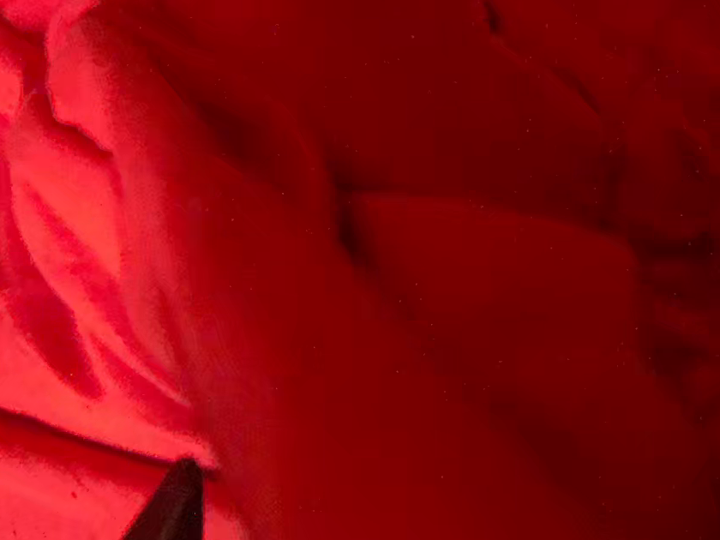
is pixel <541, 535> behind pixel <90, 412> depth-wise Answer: no
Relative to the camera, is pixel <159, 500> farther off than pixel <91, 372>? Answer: no
